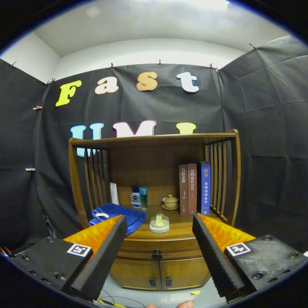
The surface at (x=108, y=195) is more remote from the camera than the blue cloth at pixel (x=116, y=211) by 17 centimeters.
Between the countertop at pixel (x=179, y=229) and the surface at (x=247, y=81), the lens is nearest to the countertop at pixel (x=179, y=229).
The distance from the camera to the surface at (x=150, y=170) is 73 centimeters.
